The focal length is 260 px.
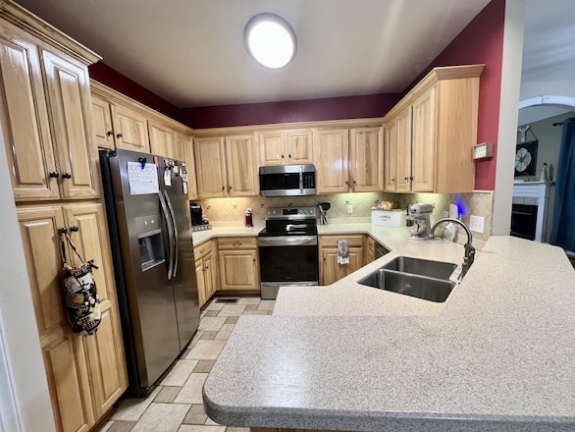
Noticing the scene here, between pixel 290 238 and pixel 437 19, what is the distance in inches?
94.2

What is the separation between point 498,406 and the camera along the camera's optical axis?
1.43ft

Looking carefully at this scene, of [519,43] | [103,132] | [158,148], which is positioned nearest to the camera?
[519,43]

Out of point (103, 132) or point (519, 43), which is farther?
point (103, 132)

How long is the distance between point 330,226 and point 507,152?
2.09 m

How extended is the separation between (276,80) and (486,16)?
188cm

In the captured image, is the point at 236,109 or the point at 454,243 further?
the point at 236,109

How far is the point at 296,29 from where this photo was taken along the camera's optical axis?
6.86 feet

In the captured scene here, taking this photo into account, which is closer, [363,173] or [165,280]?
[165,280]

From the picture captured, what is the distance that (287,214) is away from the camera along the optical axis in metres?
3.74

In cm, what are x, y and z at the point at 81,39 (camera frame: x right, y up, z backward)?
(-164, 140, -213)

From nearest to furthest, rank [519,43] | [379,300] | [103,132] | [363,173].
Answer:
[379,300] → [519,43] → [103,132] → [363,173]

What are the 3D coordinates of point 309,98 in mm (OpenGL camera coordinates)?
(304, 1598, -3586)

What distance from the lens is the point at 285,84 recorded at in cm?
308

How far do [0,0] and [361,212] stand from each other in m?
3.60

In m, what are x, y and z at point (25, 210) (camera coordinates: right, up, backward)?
(-1.18, 0.02, -1.18)

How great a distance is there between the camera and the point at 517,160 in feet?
18.9

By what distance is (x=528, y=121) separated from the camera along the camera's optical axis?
5217mm

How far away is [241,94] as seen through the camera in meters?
3.34

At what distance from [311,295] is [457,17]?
232 centimetres

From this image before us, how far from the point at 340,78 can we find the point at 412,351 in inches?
120

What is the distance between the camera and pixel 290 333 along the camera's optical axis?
27.8 inches

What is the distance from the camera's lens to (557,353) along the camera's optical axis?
1.84 feet
